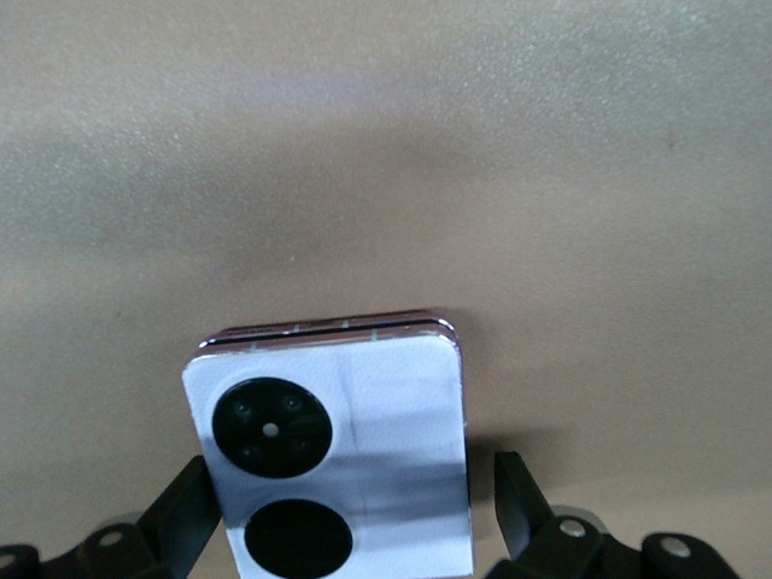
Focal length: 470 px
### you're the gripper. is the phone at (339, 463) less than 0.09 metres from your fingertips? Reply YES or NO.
YES

